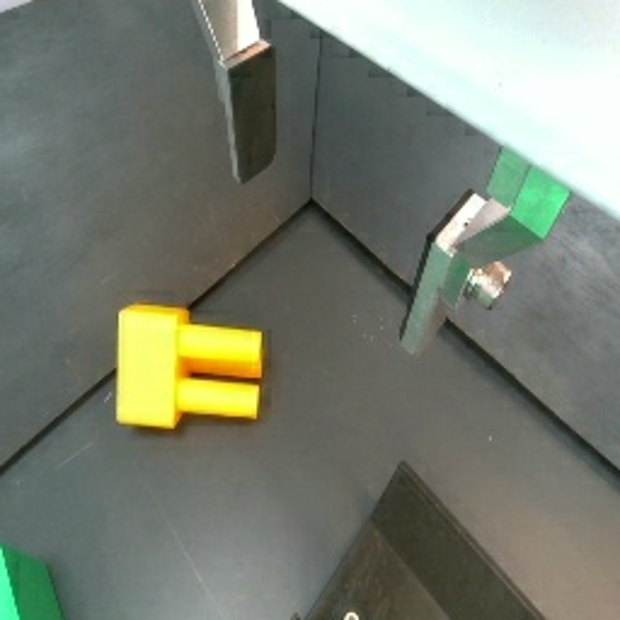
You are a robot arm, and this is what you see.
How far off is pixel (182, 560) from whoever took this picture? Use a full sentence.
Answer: Pixel (182, 560) has a depth from the camera of 25.5 cm.
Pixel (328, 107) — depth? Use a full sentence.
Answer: The distance from the camera to pixel (328, 107) comes out to 40.0 cm.
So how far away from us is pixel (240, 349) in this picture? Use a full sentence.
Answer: Looking through the camera, pixel (240, 349) is about 27.6 cm away.
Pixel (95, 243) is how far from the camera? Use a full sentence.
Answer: The camera is separated from pixel (95, 243) by 30.3 cm.
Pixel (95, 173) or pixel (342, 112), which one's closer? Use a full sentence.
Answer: Comparing pixel (342, 112) with pixel (95, 173), the nearer to the camera is pixel (95, 173).
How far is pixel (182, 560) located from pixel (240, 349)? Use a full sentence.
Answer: Taking depth into account, pixel (182, 560) and pixel (240, 349) are 11.4 cm apart.
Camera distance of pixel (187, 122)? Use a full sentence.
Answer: Measured from the camera, pixel (187, 122) is 33.6 cm away.
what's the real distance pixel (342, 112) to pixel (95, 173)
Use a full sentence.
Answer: Pixel (95, 173) lies at a distance from pixel (342, 112) of about 23.7 cm.
